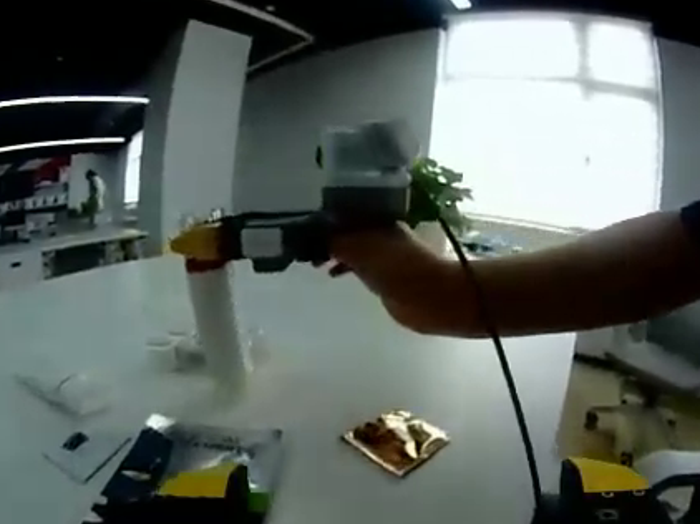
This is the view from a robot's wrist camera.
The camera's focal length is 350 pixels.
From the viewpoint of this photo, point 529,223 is 217 cm away.
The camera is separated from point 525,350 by 42 cm.
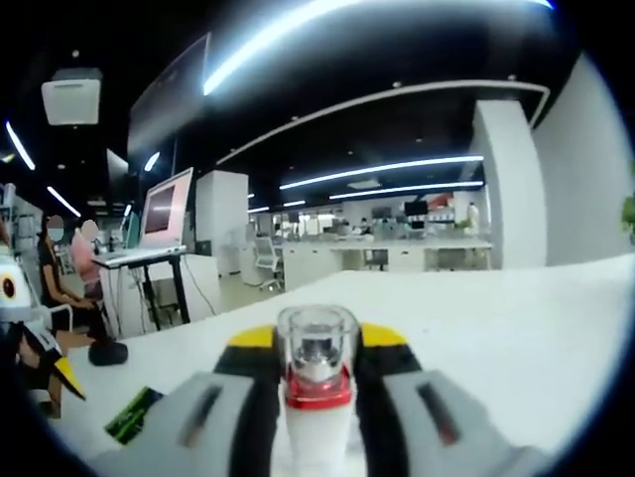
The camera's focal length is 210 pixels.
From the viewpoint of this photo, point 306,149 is 397 cm away.
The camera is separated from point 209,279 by 178 cm.
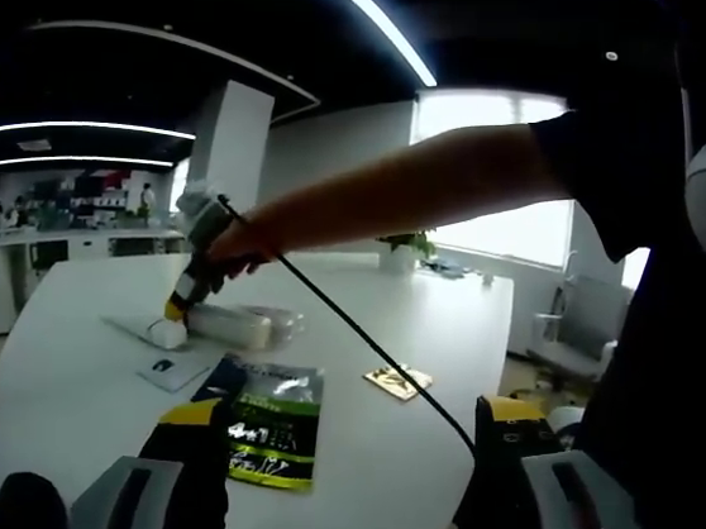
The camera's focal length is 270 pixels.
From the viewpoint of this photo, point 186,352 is 26 cm away.
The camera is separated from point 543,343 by 139 cm.
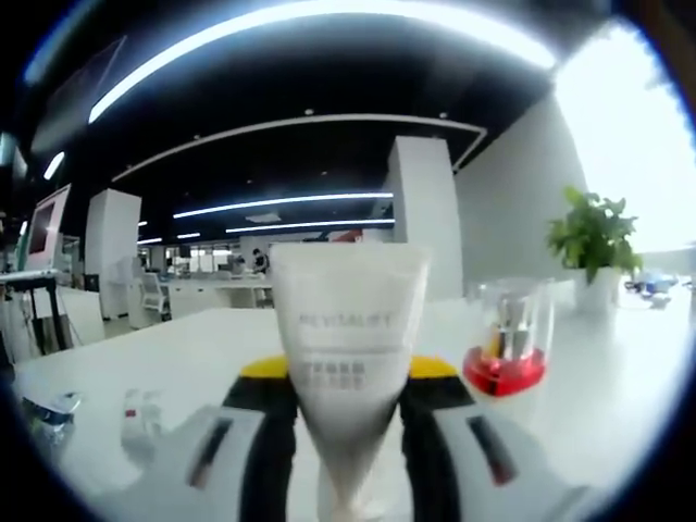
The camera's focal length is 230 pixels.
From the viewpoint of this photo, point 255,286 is 253 cm away.
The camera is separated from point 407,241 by 254 cm.
